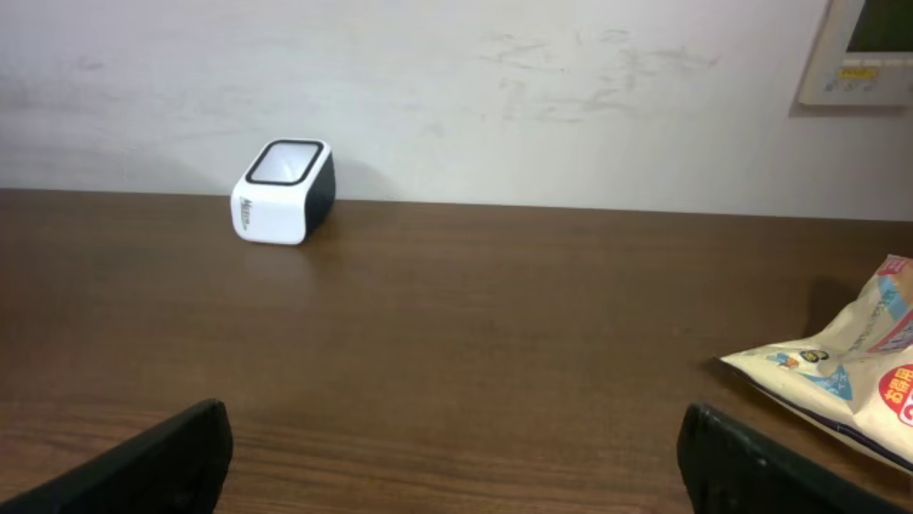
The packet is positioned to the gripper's right.
